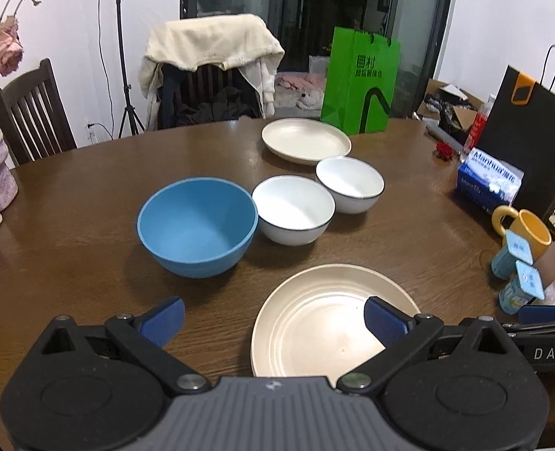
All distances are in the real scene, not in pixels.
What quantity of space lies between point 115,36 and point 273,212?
156.8 cm

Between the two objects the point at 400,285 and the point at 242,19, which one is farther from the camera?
the point at 242,19

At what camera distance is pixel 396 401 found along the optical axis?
49 millimetres

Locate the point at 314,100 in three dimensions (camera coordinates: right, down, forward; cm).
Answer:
(38.0, -128.3, 268.7)

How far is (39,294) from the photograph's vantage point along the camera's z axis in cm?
29.2

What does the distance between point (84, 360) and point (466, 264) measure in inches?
20.24

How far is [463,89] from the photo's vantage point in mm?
2247

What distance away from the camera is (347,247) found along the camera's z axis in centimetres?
41.1

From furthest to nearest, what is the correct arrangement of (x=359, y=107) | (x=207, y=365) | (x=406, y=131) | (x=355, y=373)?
(x=406, y=131), (x=359, y=107), (x=207, y=365), (x=355, y=373)

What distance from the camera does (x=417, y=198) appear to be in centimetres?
52.2

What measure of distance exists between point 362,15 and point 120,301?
14.458ft

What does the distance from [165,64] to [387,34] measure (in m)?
1.899

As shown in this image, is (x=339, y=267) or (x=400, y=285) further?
(x=400, y=285)

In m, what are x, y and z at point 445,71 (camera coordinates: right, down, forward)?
(1.699, -1.563, 2.175)

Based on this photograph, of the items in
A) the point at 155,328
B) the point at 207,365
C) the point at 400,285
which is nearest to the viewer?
the point at 155,328

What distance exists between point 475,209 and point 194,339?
608mm

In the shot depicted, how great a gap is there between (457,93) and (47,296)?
3.133 meters

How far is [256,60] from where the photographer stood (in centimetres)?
120.7

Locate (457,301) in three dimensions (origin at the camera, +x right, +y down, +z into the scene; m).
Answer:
(0.269, 0.112, 0.349)

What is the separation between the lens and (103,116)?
4.697 feet

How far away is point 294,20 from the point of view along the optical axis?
2979 mm

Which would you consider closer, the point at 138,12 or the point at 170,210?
the point at 170,210

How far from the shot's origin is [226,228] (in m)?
0.391
